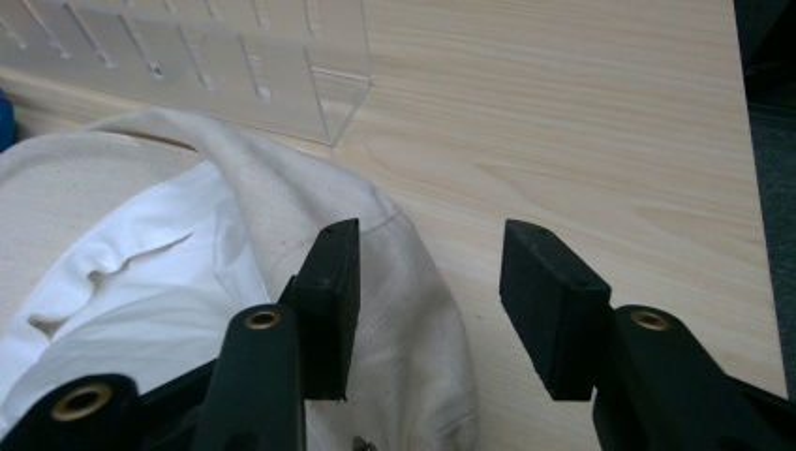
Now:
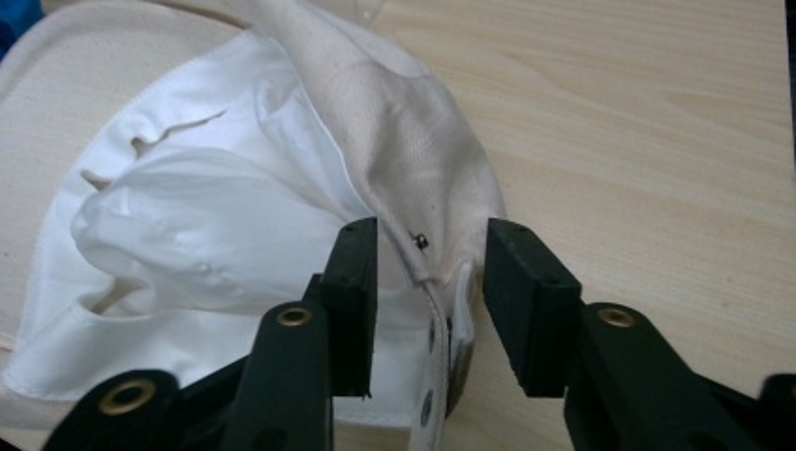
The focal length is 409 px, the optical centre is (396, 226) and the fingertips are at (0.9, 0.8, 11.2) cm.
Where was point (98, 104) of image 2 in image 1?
[58, 232]
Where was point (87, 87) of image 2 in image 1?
[46, 213]
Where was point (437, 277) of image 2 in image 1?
out of view
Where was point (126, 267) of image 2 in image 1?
out of view
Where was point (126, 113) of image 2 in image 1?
[87, 240]
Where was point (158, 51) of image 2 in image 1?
[123, 178]
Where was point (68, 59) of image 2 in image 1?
[30, 187]
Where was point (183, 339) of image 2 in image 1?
out of view
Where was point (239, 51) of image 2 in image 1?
[204, 177]
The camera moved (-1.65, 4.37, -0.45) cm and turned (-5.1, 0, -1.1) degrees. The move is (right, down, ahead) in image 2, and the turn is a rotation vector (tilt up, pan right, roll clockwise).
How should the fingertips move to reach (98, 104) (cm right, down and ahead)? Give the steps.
In image 1: (58, 232)
Lens distortion: small
Without the rotation = (58, 232) rotated by (5.1, 0, 1.1) degrees = (57, 189)
Parallax in y = 189 - 104 = 85 px
Pixels from centre = 189 - 226 = -37 px
Depth = (focal length * move down - pixels from centre * move ahead) / parallax = (409 * 4.37 - (-37) * (-0.45)) / 85 = (1787.33 - 16.65) / 85 = 1770.68 / 85 = 20.8 cm
Right of the camera: about -15.3 cm
Down from the camera: about -6.3 cm
From the fingertips = (right, down, depth) - fingertips = (-15.3, -6.3, 20.8) - (0.9, 0.8, 11.2) = (-16.2, -7.1, 9.6) cm
Between the fingers? no
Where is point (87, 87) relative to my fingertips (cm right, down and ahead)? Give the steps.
In image 1: (46, 213)
Lens distortion: small
Without the rotation = (46, 213) rotated by (5.1, 0, 1.1) degrees = (44, 170)
Parallax in y = 170 - 87 = 83 px
Pixels from centre = 170 - 226 = -56 px
Depth = (focal length * move down - pixels from centre * move ahead) / parallax = (409 * 4.37 - (-56) * (-0.45)) / 83 = (1787.33 - 25.2) / 83 = 1762.13 / 83 = 21.2 cm
Right of the camera: about -16.2 cm
Down from the camera: about -7.3 cm
From the fingertips = (right, down, depth) - fingertips = (-16.2, -7.3, 21.2) - (0.9, 0.8, 11.2) = (-17.1, -8.1, 10.0) cm
Between the fingers? no
